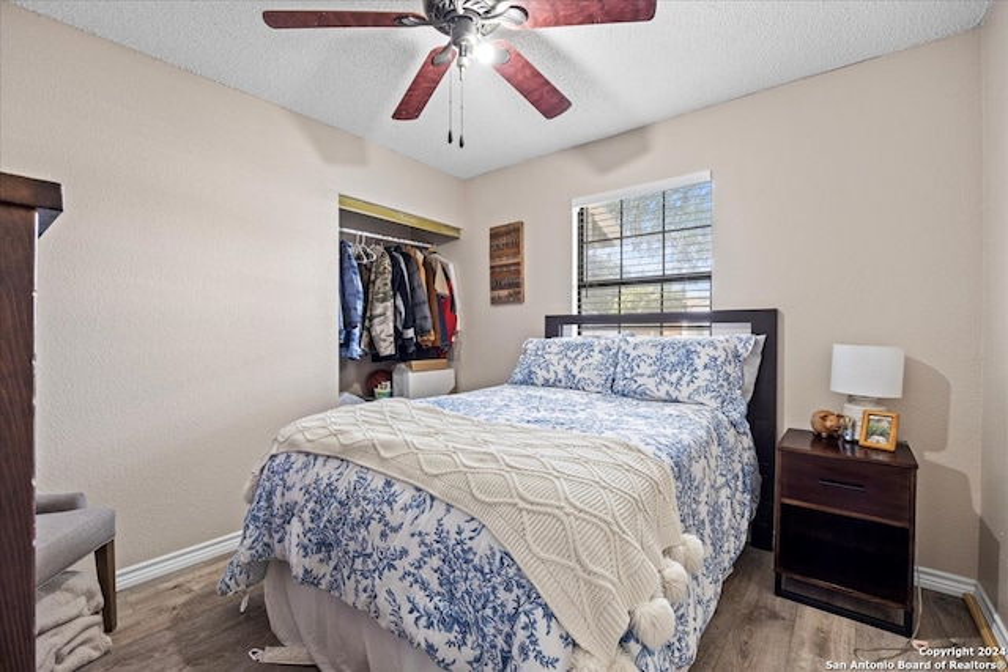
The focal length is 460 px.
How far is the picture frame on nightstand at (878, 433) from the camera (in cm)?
192.3
